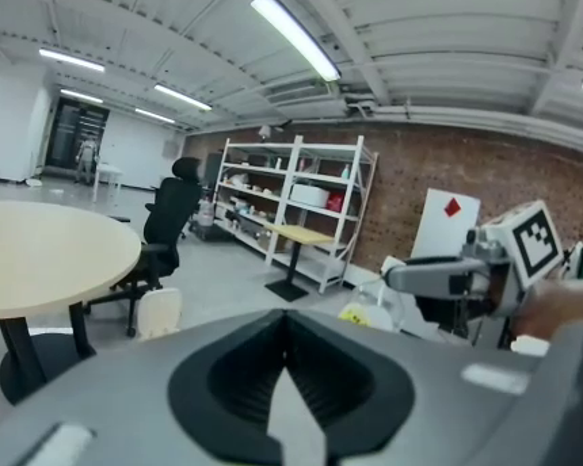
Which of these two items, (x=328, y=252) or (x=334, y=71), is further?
(x=328, y=252)

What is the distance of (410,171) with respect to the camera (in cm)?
236.7

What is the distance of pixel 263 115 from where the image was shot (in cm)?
405.3

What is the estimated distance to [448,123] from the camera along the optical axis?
190.1 centimetres

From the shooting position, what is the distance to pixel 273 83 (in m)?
2.489

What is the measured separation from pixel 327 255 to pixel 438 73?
2746 mm

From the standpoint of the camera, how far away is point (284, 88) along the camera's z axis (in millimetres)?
2746

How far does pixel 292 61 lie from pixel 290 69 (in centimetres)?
18.6

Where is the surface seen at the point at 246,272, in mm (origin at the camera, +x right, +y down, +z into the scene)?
(-548, 493, 2435)

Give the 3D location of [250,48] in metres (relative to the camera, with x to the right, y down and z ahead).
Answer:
(-0.491, -2.326, 1.946)

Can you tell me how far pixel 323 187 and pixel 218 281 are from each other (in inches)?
82.30

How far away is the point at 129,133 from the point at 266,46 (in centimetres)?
492.1

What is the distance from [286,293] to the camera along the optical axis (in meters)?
2.199

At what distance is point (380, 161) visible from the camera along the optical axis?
2597 millimetres

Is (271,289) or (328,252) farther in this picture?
(328,252)

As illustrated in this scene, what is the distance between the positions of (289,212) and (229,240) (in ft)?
3.842

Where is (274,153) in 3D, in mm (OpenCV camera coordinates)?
(-302, -1457, 3554)

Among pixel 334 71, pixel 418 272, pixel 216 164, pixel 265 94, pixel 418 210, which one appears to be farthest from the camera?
pixel 216 164

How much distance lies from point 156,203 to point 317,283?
2.119 meters

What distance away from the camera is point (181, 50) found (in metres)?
1.806

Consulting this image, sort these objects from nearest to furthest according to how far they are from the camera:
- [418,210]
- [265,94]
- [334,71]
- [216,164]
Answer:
1. [334,71]
2. [418,210]
3. [265,94]
4. [216,164]

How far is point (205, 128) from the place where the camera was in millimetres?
5190

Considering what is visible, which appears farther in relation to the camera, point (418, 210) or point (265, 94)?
point (265, 94)
